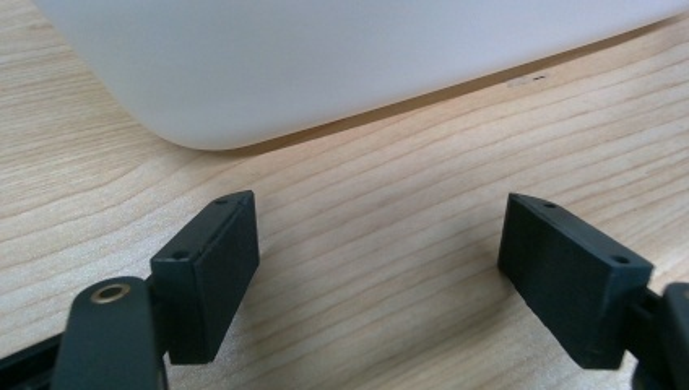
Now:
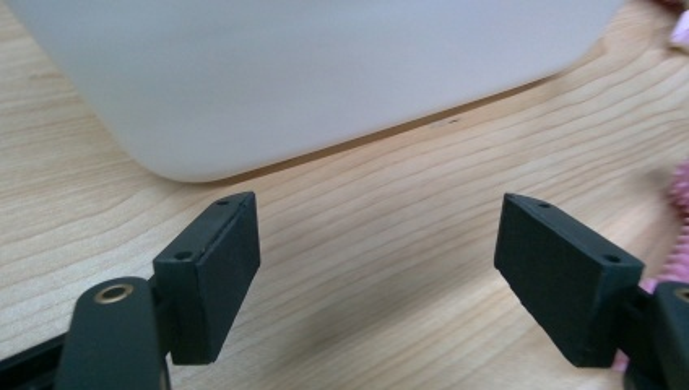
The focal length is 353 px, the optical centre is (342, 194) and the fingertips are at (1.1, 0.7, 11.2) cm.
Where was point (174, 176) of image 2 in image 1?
[188, 144]
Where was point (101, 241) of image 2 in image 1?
[99, 222]
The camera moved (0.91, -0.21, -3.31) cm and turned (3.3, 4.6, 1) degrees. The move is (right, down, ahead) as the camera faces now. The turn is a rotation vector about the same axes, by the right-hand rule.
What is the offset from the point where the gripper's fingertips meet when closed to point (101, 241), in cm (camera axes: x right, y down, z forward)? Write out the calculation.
In image 1: (99, 222)
Lens distortion: small
Corrected for the turn = (99, 222) rotated by (-3.3, -4.6, -1) degrees = (54, 250)
Shift in x = 54 - 101 = -47 px
Pixels from centre = 54 - 342 = -288 px
Depth = (focal length × move right - pixels from centre × move ahead) / shift = (353 × 0.91 - (-288) × (-3.31)) / (-47) = (321.23 - 953.28) / (-47) = -632.05 / (-47) = 13.4 cm
Right of the camera ≈ -9.3 cm
Down from the camera ≈ 1.8 cm
Offset = (right, down, depth) - fingertips = (-9.3, 1.8, 13.4) - (1.1, 0.7, 11.2) = (-10.4, 1.1, 2.2) cm
Between the fingers? no
